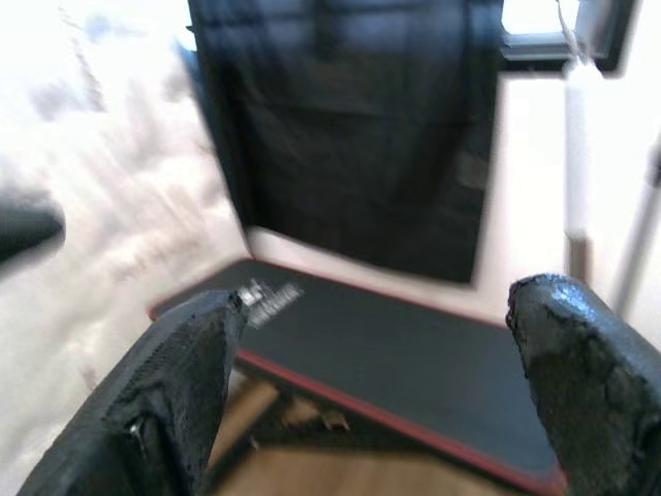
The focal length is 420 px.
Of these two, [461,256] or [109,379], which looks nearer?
[109,379]

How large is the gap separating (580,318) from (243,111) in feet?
3.35

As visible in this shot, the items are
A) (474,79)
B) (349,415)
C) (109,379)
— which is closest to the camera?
(109,379)

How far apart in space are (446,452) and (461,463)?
0.02 m

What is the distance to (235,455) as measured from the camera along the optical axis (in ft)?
2.99

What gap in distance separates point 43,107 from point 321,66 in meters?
0.52

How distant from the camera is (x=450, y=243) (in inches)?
34.95

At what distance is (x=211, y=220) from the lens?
3.260ft

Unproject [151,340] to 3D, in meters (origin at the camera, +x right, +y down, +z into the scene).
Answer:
(-0.032, 0.018, 0.075)

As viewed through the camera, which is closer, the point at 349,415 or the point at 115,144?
the point at 349,415

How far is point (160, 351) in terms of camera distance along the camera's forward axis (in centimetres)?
7.2

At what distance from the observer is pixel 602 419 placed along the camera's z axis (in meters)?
0.07

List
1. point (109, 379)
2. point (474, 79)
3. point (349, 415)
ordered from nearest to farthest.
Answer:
point (109, 379), point (349, 415), point (474, 79)

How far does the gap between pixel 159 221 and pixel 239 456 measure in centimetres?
53.6

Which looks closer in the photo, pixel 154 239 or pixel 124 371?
pixel 124 371

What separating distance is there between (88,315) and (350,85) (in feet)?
2.22

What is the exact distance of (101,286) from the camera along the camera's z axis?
787mm

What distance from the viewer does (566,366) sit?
3.02 inches

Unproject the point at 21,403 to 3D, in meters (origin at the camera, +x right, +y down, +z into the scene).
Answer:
(-0.502, 0.261, 0.680)

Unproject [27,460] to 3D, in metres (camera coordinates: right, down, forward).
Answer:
(-0.495, 0.356, 0.687)

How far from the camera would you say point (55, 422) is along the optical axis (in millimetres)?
720

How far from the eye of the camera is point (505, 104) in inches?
30.57

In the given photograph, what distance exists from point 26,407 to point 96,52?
2.112 ft
